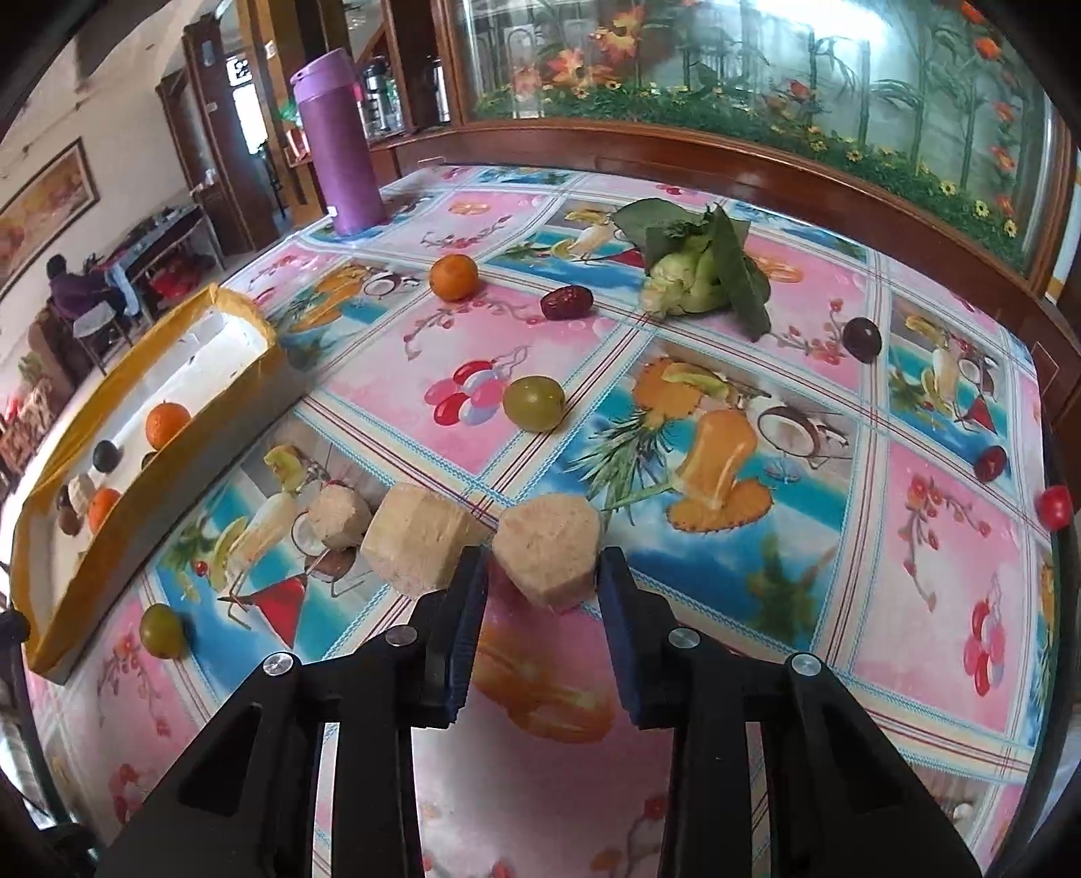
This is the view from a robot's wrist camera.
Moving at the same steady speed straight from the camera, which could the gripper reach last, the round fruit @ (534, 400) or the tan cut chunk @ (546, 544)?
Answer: The round fruit
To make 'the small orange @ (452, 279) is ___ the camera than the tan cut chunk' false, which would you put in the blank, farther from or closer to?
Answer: Closer to
